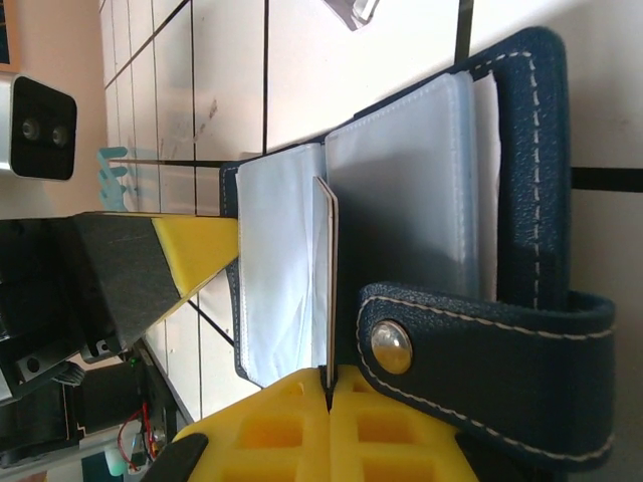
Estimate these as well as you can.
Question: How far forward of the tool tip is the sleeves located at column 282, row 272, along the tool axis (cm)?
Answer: 5.7 cm

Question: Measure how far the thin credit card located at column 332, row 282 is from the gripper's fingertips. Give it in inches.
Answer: 1.2 in

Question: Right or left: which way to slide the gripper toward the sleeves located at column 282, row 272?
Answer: left

